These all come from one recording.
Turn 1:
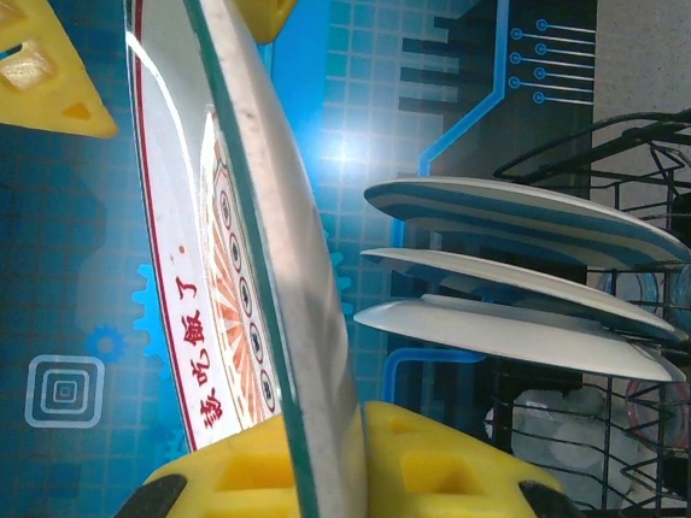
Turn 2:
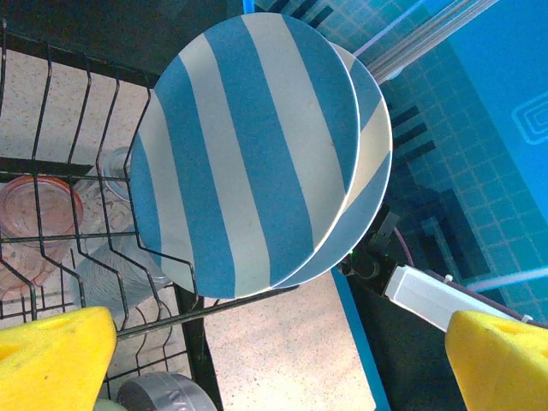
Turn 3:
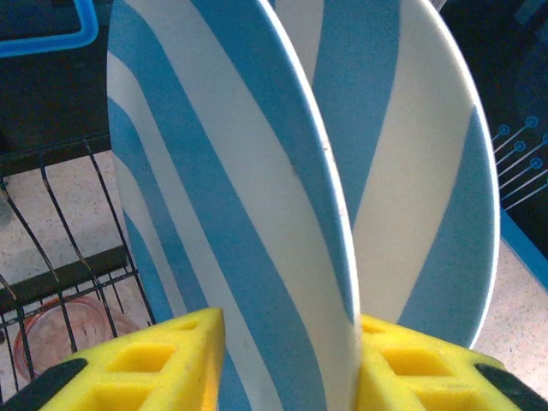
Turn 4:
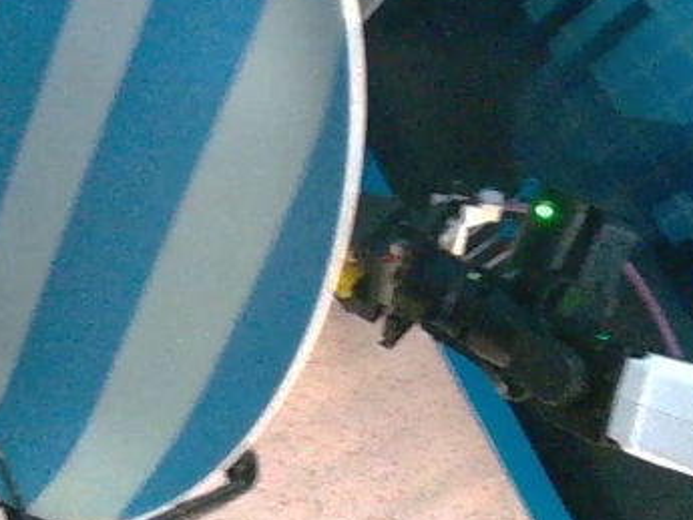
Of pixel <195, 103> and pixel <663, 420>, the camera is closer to pixel <195, 103>.
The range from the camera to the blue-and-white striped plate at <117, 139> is 0.195 metres.
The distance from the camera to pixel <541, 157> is 0.698 metres.
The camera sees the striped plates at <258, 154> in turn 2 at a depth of 0.224 metres.
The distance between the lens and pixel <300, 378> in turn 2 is 0.583 metres.
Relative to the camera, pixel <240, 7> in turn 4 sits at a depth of 0.169 metres.
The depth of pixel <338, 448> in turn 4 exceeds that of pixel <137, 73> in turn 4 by 0.402 metres.
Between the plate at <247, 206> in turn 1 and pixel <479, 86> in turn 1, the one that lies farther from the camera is pixel <479, 86> in turn 1.
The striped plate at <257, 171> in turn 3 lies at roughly 0.083 metres from the camera.
